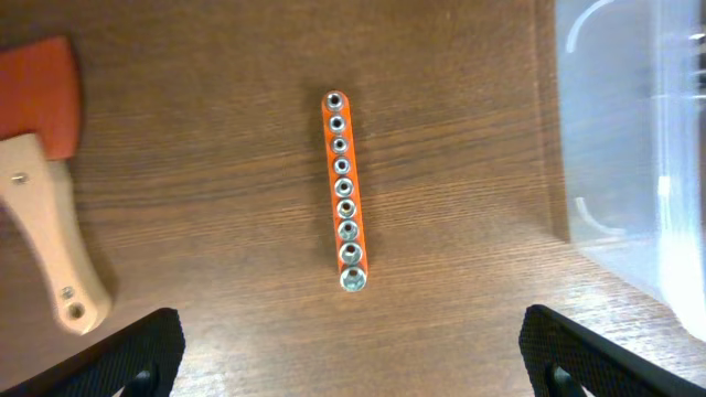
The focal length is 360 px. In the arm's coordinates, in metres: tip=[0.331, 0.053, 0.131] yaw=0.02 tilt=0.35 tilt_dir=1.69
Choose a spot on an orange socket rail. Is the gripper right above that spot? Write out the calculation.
Orange socket rail: at (349, 232)
Where the gripper would land: (359, 233)
Gap right in the picture: about -0.006 m
Gap up in the picture: about 0.000 m
Picture right, in the arm's axes = (cos(yaw), sin(yaw)) = (cos(0.02), sin(0.02)) = (1.000, 0.020)
Picture up, in the arm's axes = (-sin(yaw), cos(yaw)) = (-0.020, 1.000)
Move = gap right * picture right + gap up * picture up = -0.006 * (1.000, 0.020) + 0.000 * (-0.020, 1.000) = (-0.006, 0.000) m
Target = tip + move = (0.331, 0.053) + (-0.006, 0.000) = (0.325, 0.053) m
Distance to move = sqrt((-0.006)^2 + 0.000^2) = 0.006 m
Lined up (within 0.02 m)? 0.006 < 0.02, so yes
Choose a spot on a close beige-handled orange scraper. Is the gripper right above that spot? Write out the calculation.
Close beige-handled orange scraper: at (40, 106)
Where the gripper would land: (359, 233)
Gap right in the picture: about -0.195 m
Gap up in the picture: about 0.074 m
Picture right, in the arm's axes = (cos(yaw), sin(yaw)) = (cos(0.02), sin(0.02)) = (1.000, 0.020)
Picture up, in the arm's axes = (-sin(yaw), cos(yaw)) = (-0.020, 1.000)
Move = gap right * picture right + gap up * picture up = -0.195 * (1.000, 0.020) + 0.074 * (-0.020, 1.000) = (-0.196, 0.070) m
Target = tip + move = (0.331, 0.053) + (-0.196, 0.070) = (0.135, 0.123) m
Distance to move = sqrt((-0.196)^2 + 0.070^2) = 0.208 m
Lined up (within 0.02 m)? 0.208 >= 0.02, so no
